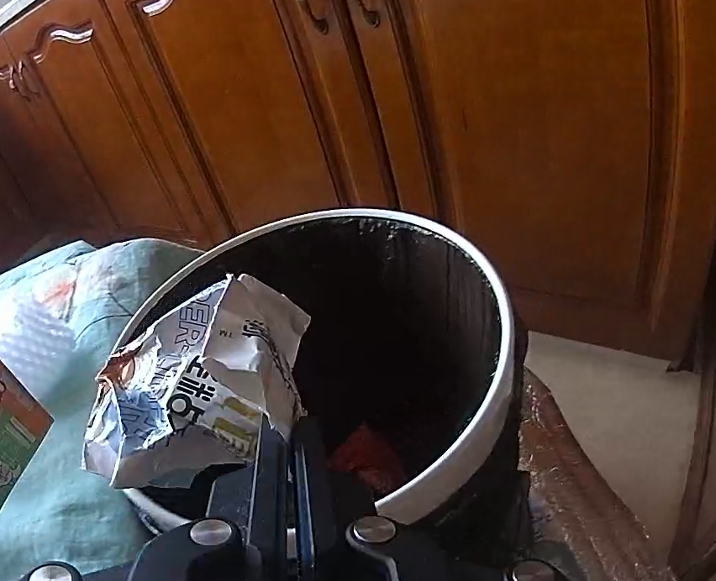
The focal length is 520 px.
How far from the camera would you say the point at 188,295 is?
0.967ft

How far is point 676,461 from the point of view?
60.5 centimetres

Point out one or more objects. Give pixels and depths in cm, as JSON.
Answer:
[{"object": "crumpled wrapper", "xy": [200, 391], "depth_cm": 11.7}]

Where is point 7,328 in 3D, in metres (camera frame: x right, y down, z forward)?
(-0.198, 0.022, 0.245)

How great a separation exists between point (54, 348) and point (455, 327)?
0.778 feet

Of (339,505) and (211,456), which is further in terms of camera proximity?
(211,456)

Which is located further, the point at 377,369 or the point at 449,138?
the point at 449,138

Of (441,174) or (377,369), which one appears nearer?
(377,369)

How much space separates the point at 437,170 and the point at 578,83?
23.9 cm

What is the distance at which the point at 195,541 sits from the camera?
7.2 centimetres

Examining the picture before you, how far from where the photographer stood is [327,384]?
35.2cm

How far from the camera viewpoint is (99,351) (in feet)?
0.962

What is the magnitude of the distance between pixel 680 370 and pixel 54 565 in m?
0.861

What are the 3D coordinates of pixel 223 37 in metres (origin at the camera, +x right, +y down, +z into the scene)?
(-0.187, -0.375, 0.678)

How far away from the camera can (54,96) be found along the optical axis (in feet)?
3.211

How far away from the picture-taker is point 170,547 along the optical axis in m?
0.070

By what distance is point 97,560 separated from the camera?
0.183 metres

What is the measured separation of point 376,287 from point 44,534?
236mm
